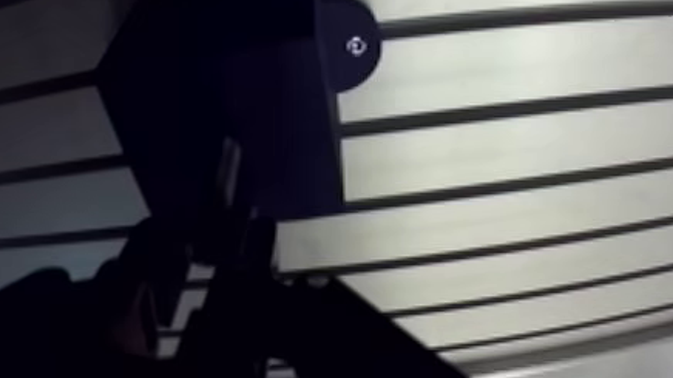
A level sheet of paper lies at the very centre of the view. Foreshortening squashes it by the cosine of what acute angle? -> 41°.
